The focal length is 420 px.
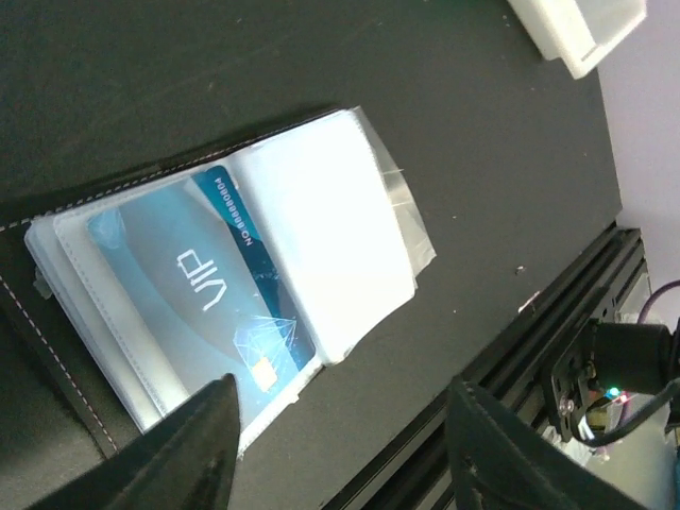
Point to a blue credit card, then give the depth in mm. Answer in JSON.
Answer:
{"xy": [202, 298], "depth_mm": 139}

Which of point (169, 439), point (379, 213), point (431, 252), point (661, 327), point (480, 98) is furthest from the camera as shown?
point (661, 327)

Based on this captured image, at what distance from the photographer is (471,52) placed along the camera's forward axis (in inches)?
11.86

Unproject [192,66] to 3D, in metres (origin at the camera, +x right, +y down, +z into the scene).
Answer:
(-0.056, -0.072, 0.155)

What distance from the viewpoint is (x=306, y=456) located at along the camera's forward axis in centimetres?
17.8

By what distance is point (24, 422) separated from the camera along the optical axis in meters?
0.11

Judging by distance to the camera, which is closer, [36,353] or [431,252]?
[36,353]

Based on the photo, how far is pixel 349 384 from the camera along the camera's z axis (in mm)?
197

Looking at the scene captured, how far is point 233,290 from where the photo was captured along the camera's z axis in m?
0.15

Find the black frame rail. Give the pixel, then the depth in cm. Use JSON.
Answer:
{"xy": [553, 319], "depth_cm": 38.4}

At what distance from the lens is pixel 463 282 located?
0.27 meters

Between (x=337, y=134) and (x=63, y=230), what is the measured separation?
0.11m

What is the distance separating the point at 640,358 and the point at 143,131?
402 mm

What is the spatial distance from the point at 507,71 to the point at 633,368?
0.890 ft

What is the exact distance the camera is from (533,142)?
36.9 centimetres

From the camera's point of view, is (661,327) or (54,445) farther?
(661,327)

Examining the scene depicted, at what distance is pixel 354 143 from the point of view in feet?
0.60

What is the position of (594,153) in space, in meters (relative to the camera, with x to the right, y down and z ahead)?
(0.301, -0.125, 0.490)

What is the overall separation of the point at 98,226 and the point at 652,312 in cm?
75.3
